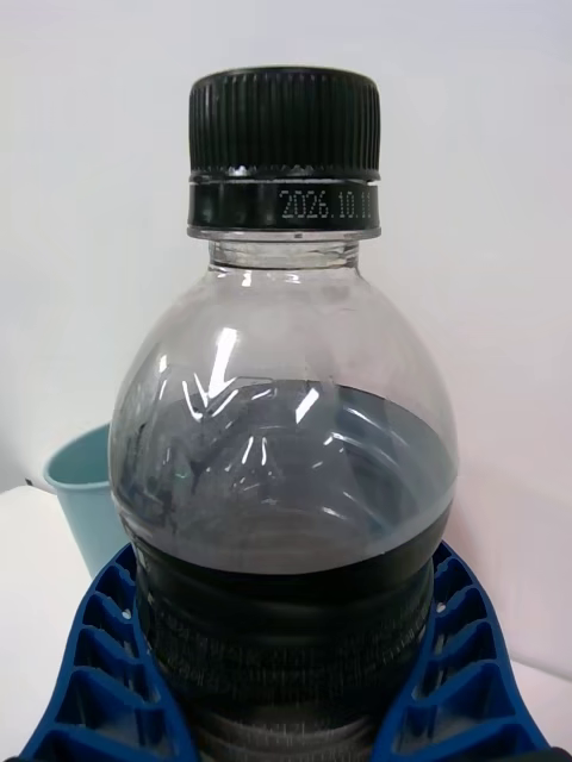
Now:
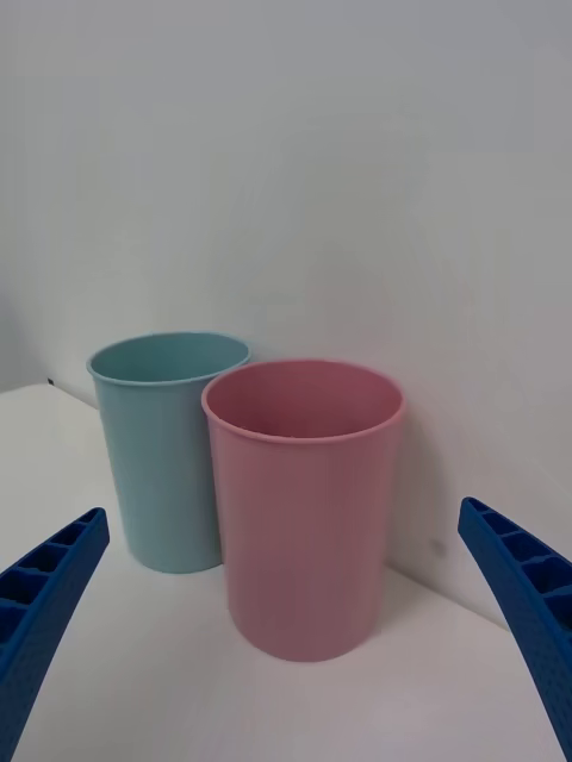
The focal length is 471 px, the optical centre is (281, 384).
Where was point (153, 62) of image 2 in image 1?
[67, 143]
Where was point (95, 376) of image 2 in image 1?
[53, 484]
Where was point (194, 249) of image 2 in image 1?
[144, 322]
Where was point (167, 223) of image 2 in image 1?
[112, 300]
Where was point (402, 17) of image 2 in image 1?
[305, 49]
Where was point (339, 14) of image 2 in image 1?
[241, 59]
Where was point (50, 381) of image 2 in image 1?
[28, 482]
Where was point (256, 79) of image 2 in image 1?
[172, 139]
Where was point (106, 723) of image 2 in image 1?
out of view
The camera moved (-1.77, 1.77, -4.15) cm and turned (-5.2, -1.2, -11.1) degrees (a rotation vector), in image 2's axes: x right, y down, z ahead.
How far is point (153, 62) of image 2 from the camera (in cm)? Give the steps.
Match in image 1: (67, 143)
Lens distortion: too large to triangulate
Depth by eye ≈ 51.4 cm
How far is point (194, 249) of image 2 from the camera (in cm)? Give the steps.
Match in image 1: (144, 322)
Lens distortion: small
Corrected for the turn = (144, 322) rotated by (5.2, 1.2, 11.1) degrees = (171, 254)
Parallax in x = 171 - 194 = -23 px
Pixels from centre = 171 - 281 = -110 px
Depth = (focal length * move right - pixels from centre * move ahead) / parallax = (471 * (-1.77) - (-110) * (-4.15)) / (-23) = (-833.67 - 456.5) / (-23) = -1290.17 / (-23) = 56.1 cm
